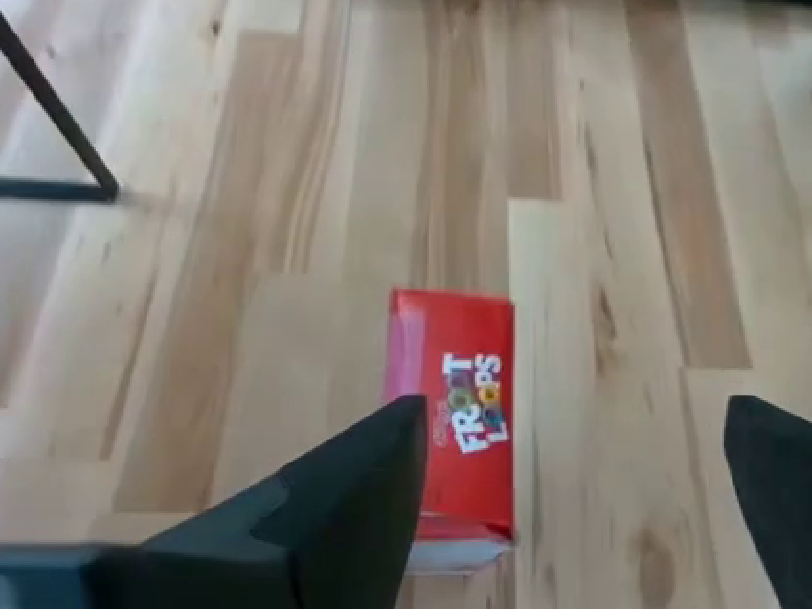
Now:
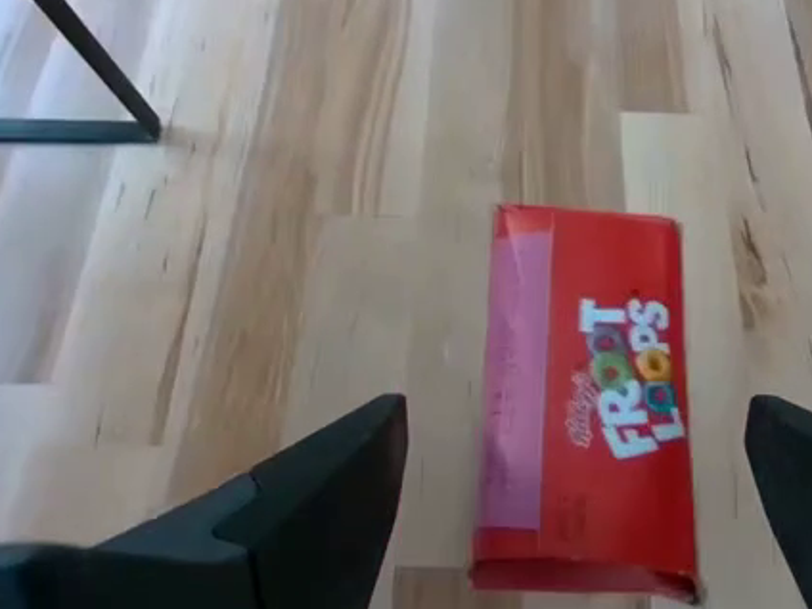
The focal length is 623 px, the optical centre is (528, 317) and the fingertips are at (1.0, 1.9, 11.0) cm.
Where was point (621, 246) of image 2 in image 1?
[473, 319]
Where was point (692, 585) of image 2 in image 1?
[510, 533]
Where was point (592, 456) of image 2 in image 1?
[447, 452]
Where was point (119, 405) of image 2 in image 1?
[72, 426]
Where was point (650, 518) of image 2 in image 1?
[482, 491]
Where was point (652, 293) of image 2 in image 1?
[491, 350]
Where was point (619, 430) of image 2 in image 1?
[464, 436]
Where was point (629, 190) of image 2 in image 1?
[511, 261]
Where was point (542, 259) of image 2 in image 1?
[419, 328]
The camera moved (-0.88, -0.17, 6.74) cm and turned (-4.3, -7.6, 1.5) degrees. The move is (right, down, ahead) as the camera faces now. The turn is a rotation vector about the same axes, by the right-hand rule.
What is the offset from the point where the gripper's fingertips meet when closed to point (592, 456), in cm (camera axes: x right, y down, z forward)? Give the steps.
In image 1: (447, 452)
Lens distortion: small
With the camera's turn undone = (447, 452) rotated by (4.3, 7.6, -1.5) degrees = (534, 404)
Disparity in x = 534 − 592 = -58 px
Pixels from centre = 534 − 528 = 6 px
Depth = (focal length × move right − pixels from centre × move ahead) ÷ disparity = (623 × (-0.88) − 6 × 6.74) ÷ (-58) = (-548.24 − 40.44) ÷ (-58) = -588.68 ÷ (-58) = 10.1 cm
Right of the camera = (x − centre x) × depth ÷ focal length = (592 − 528) × 10.1 ÷ 623 = 1.0 cm
Down from the camera = (y − centre y) × depth ÷ focal length = (456 − 317) × 10.1 ÷ 623 = 2.3 cm
From the fingertips = (right, down, depth) − fingertips = (1.0, 2.3, 10.1) − (1.0, 1.9, 11.0) = (0.0, 0.4, -0.9) cm
Between the fingers? yes
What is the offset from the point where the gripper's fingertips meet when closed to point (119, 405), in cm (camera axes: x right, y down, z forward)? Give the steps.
In image 1: (72, 426)
Lens distortion: small
With the camera's turn undone = (72, 426) rotated by (4.3, 7.6, -1.5) degrees = (194, 381)
Disparity in x = 194 − 119 = 75 px
Pixels from centre = 194 − 528 = -334 px
Depth = (focal length × move right − pixels from centre × move ahead) ÷ disparity = (623 × (-0.88) − (-334) × 6.74) ÷ 75 = (-548.24 − (-2251.16)) ÷ 75 = 1702.92 ÷ 75 = 22.7 cm
Right of the camera ≈ -15.1 cm
Down from the camera ≈ 3.2 cm
From the fingertips = (right, down, depth) − fingertips = (-15.1, 3.2, 22.7) − (1.0, 1.9, 11.0) = (-16.1, 1.3, 11.7) cm
Between the fingers? no
